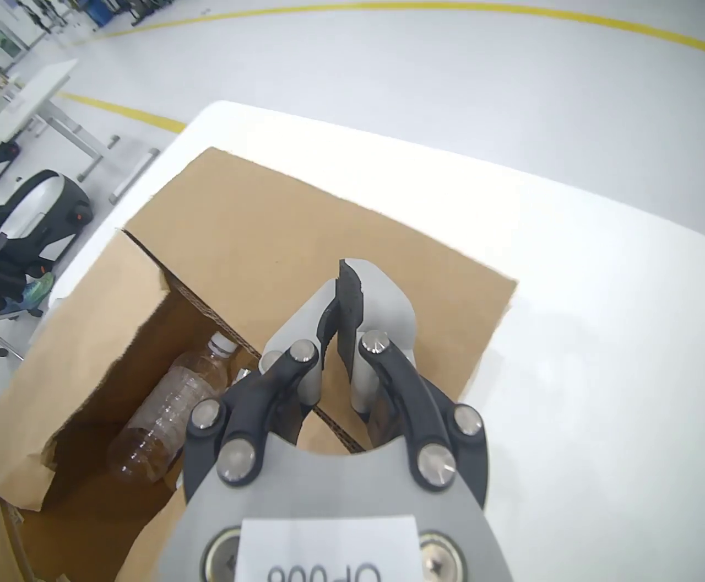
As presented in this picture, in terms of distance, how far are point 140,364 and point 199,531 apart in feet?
1.07

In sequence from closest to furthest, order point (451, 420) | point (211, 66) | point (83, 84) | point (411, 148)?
point (451, 420)
point (411, 148)
point (211, 66)
point (83, 84)

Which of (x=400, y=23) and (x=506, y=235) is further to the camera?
(x=400, y=23)

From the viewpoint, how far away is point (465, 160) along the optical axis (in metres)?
0.34

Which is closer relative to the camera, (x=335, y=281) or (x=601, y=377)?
(x=335, y=281)

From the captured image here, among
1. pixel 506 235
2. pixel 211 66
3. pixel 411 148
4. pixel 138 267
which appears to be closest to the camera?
pixel 138 267

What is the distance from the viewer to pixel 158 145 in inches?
70.15

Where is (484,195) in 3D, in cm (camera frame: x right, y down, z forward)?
(17.1, -10.4, 31.2)

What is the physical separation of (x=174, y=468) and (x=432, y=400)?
0.36 meters

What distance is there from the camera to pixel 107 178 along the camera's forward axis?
5.996ft

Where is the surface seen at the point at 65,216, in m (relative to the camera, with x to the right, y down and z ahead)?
(-1.718, -0.409, 1.548)

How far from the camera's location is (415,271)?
15.4cm

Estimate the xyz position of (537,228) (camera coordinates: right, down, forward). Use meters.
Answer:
(0.214, -0.059, 0.279)

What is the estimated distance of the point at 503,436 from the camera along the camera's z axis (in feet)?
0.74

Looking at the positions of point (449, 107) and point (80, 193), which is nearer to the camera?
point (449, 107)

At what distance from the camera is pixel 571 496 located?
0.638ft

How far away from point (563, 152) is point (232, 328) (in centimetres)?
131.6

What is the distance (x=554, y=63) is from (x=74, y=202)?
2764 mm

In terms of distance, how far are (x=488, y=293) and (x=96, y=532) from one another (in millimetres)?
374

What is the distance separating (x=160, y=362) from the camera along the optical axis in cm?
31.5

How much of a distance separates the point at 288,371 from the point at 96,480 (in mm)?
332

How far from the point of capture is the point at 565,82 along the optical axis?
1050 mm

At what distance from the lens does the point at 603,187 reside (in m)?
0.86
